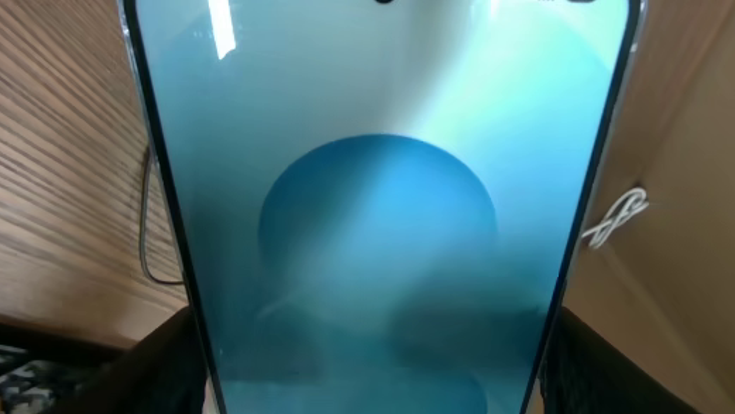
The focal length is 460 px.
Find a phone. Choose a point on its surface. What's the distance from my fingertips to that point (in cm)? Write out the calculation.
Where the fingertips would meet: at (374, 332), depth ≈ 9.5 cm
Phone: at (380, 78), depth ≈ 6.5 cm
Ahead = object depth − fingertip depth = 6.5 − 9.5 = -3.0 cm
Right of the fingertips ≈ 0.1 cm
Down from the fingertips ≈ -4.7 cm
Straight-line distance = √(ahead² + right² + down²) = √((-3.0)² + 0.1² + (-4.7)²) = 5.6 cm
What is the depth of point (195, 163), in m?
0.070
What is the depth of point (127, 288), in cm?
41.5
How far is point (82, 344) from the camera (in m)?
0.454
